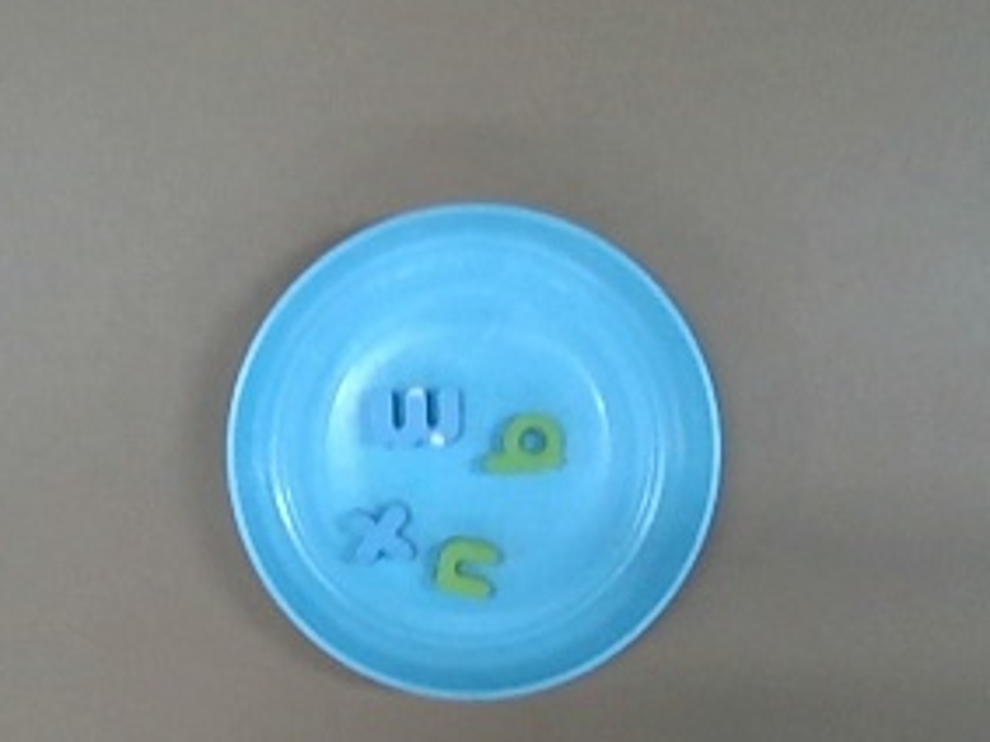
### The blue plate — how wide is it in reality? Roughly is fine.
Around 20 centimetres

